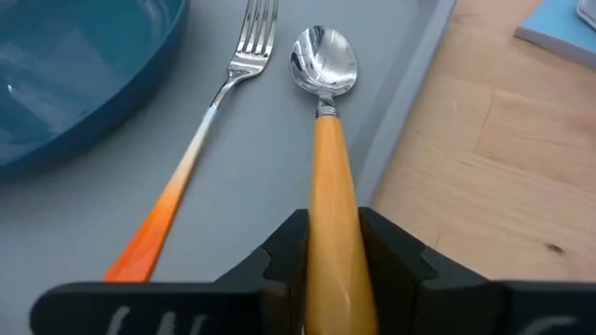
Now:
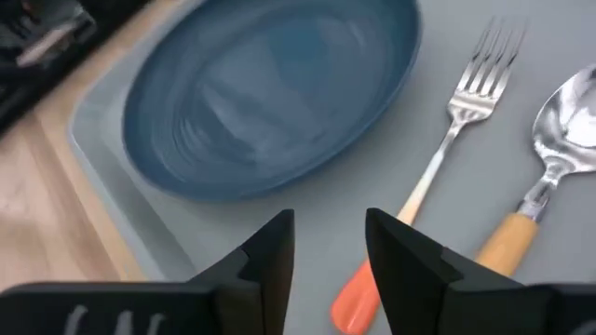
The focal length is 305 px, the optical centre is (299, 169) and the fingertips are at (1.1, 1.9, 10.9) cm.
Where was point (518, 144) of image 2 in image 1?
[282, 90]
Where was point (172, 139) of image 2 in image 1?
out of view
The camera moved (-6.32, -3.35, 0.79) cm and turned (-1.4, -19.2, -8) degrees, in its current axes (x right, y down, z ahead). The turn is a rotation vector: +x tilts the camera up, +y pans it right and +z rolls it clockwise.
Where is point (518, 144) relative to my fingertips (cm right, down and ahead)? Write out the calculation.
Match in image 1: (282, 90)
Lens distortion: small
Corrected for the turn = (282, 90) rotated by (1.4, 19.2, 8) degrees = (399, 84)
Disparity in x = 399 - 518 = -119 px
Pixels from centre = 399 - 299 = 100 px
Depth = (focal length · move right - pixels from centre · move ahead) / disparity = (305 · (-6.32) - 100 · 0.79) / (-119) = (-1927.6 - 79) / (-119) = -2006.6 / (-119) = 16.9 cm
Right of the camera ≈ 12.3 cm
Down from the camera ≈ -1.4 cm
From the fingertips = (right, down, depth) - fingertips = (12.3, -1.4, 16.9) - (1.1, 1.9, 10.9) = (11.2, -3.3, 6.0) cm
Is that point where the fingertips would close? no
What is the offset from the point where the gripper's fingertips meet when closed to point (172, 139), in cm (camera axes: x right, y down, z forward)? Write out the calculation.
Match in image 1: out of view, so can't triangulate
Depth ≈ 25.8 cm
Right of the camera = (x - centre x) · depth / focal length = (172 - 299) · 25.8 / 305 = -10.7 cm
Down from the camera = (y - centre y) · depth / focal length = (139 - 169) · 25.8 / 305 = -2.5 cm
From the fingertips = (right, down, depth) - fingertips = (-10.7, -2.5, 25.8) - (1.1, 1.9, 10.9) = (-11.8, -4.4, 14.9) cm
Is that point where the fingertips would close? no
